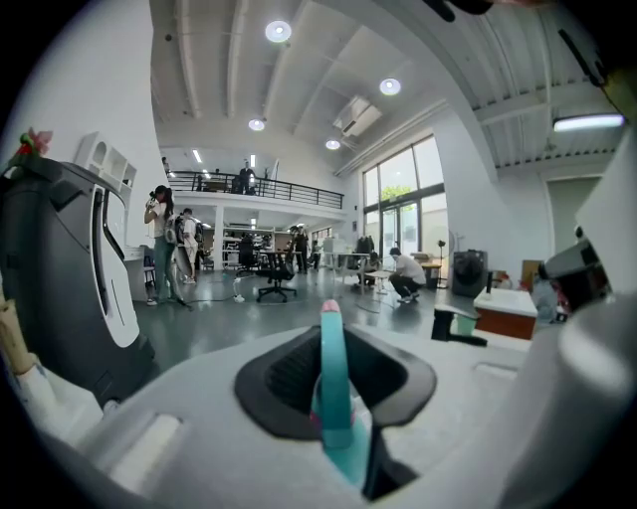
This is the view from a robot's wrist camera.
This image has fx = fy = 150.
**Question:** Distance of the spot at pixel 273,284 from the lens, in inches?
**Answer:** I'd say 110.7 inches.

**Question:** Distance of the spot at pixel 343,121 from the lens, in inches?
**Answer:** I'd say 139.0 inches.

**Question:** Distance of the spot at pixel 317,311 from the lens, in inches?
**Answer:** I'd say 68.6 inches.

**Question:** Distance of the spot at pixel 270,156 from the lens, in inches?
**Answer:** I'd say 204.8 inches.

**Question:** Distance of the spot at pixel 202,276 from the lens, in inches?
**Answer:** I'd say 120.2 inches.

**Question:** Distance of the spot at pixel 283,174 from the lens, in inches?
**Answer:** I'd say 214.3 inches.

